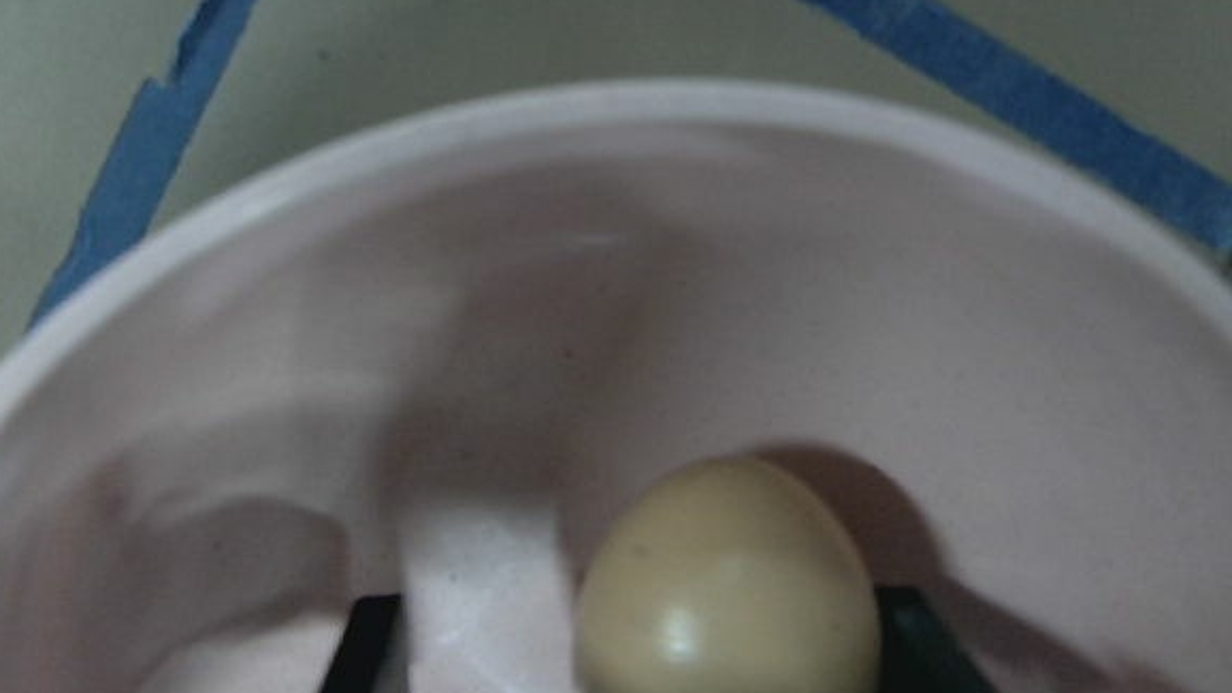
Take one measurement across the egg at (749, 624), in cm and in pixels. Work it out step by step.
Actual size ≈ 4.5 cm
Endpoints: (576, 624), (877, 624)
Size in pixels = 877 − 576 = 301 px
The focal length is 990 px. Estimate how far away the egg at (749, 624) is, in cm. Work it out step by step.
Depth = focal length × actual size ÷ size in pixels = 990 × 4.5 ÷ 301 = 14.8 cm
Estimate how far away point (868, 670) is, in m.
0.144
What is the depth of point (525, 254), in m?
0.156
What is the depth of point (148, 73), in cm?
14.6
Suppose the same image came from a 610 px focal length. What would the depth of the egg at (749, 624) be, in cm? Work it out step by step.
Depth = focal length × actual size ÷ size in pixels = 610 × 4.5 ÷ 301 = 9.1 cm
